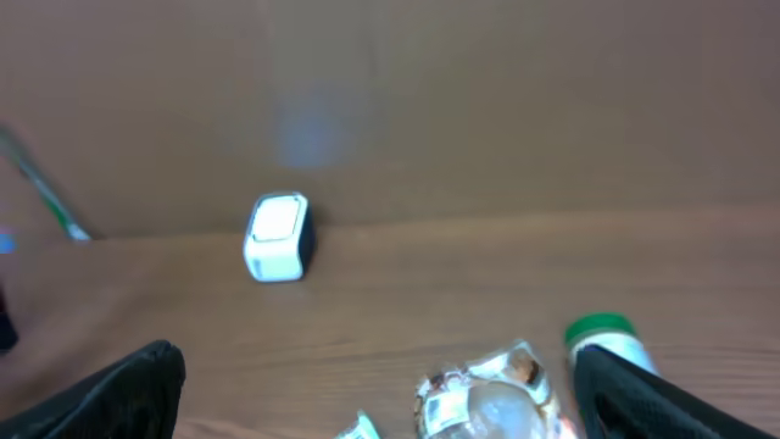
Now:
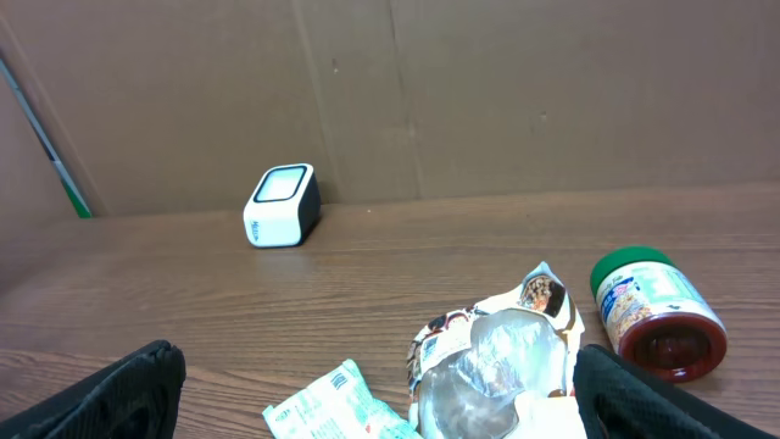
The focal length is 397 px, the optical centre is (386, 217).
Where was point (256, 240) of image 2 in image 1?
[260, 277]
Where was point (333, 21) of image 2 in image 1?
[316, 62]
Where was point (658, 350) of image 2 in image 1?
hidden
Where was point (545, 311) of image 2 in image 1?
[527, 382]
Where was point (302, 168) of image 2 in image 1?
[296, 202]
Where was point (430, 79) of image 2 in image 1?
[415, 116]
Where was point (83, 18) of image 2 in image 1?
[52, 53]
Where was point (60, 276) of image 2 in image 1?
[72, 316]
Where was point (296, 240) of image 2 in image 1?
[298, 275]
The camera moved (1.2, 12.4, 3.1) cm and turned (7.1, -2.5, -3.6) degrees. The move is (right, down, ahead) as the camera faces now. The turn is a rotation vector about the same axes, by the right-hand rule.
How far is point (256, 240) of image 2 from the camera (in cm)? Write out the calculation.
Same point in image 1: (260, 277)
Lens distortion: small
Without the rotation = (260, 277) rotated by (-7.1, 2.5, 3.6) degrees = (271, 320)
Disparity in y = 320 - 240 = 80 px
Pixels from centre = 320 - 217 = 103 px
Depth = (focal length * move down - pixels from centre * move ahead) / disparity = (397 * 12.4 - 103 * 3.1) / 80 = (4922.8 - 319.3) / 80 = 4603.5 / 80 = 57.5 cm
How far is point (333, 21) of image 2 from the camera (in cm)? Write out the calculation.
Same point in image 1: (316, 62)
Lens distortion: small
Without the rotation = (316, 62) rotated by (-7.1, 2.5, 3.6) degrees = (344, 114)
Disparity in y = 114 - 21 = 93 px
Pixels from centre = 114 - 217 = -103 px
Depth = (focal length * move down - pixels from centre * move ahead) / disparity = (397 * 12.4 - (-103) * 3.1) / 93 = (4922.8 - (-319.3)) / 93 = 5242.1 / 93 = 56.4 cm
